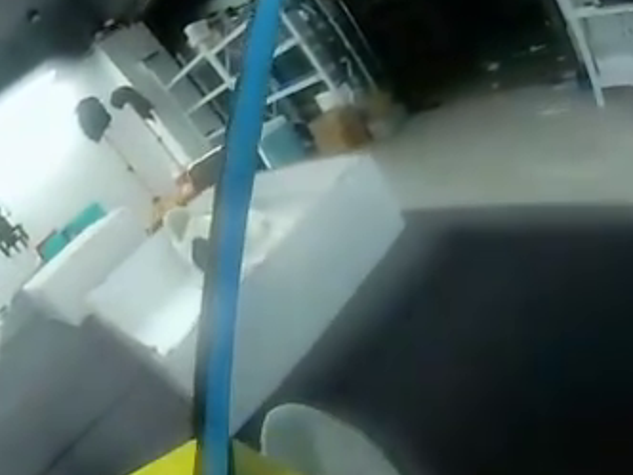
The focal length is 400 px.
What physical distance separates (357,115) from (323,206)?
3053 mm

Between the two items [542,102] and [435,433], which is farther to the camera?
[542,102]

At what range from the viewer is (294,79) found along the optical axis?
375.2cm

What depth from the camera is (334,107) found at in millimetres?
3170

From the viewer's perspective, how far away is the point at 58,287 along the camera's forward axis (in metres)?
0.808

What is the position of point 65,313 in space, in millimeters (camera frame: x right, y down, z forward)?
(-599, 175, 820)

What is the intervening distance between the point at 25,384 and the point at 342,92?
304.8 centimetres

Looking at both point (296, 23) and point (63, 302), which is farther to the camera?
point (296, 23)

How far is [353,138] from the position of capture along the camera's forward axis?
3.196 meters

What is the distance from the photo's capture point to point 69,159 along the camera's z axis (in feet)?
12.305

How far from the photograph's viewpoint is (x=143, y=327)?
589 mm

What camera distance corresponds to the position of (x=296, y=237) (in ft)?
1.124

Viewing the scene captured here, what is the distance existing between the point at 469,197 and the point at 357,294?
5.498 ft

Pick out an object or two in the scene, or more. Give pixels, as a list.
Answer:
- insole [237, 216]

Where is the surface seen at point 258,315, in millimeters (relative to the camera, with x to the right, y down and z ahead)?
(-46, 63, 316)

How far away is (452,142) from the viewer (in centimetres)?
252.2

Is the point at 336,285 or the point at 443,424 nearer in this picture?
the point at 443,424

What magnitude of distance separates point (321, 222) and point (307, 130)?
3.692 meters
